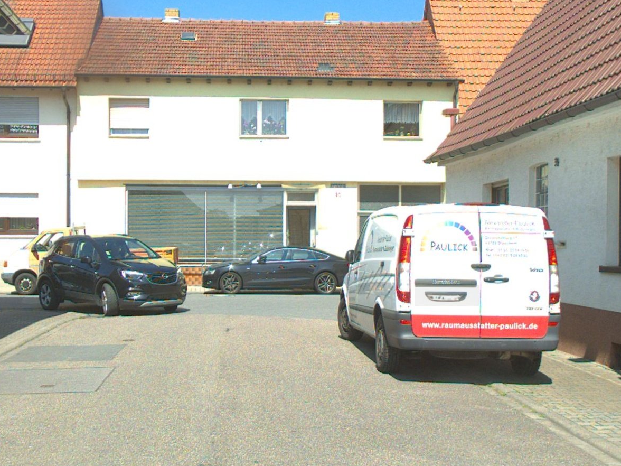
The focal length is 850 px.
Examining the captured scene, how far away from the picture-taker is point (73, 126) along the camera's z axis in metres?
27.4

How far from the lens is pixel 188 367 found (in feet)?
32.5

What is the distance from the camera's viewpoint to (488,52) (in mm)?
31064

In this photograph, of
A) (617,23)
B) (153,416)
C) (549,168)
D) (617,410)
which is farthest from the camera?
(549,168)

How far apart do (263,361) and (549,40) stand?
909 cm

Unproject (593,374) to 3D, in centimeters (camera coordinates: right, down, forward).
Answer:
(328, 157, 1013)

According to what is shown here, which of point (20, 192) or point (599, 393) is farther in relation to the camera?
point (20, 192)

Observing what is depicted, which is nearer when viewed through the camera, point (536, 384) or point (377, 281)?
point (536, 384)

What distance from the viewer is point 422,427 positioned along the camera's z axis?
7.02 m

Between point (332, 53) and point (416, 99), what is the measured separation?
11.8ft

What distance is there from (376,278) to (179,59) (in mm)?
19882

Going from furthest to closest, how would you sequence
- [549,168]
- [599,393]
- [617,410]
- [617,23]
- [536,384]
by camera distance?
[549,168] → [617,23] → [536,384] → [599,393] → [617,410]

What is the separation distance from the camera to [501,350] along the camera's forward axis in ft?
31.3

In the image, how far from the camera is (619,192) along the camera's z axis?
1099 cm

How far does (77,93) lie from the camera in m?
27.3

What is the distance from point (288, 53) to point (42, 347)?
63.5 feet

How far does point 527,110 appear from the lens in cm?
1377

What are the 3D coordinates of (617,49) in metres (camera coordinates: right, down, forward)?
(3.97, -2.27, 11.39)

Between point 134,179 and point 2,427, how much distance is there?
2099 centimetres

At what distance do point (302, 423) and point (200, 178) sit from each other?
21.2 m

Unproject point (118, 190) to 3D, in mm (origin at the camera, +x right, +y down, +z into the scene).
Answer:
(-6281, -1311, 27491)

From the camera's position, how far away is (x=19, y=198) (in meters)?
27.3
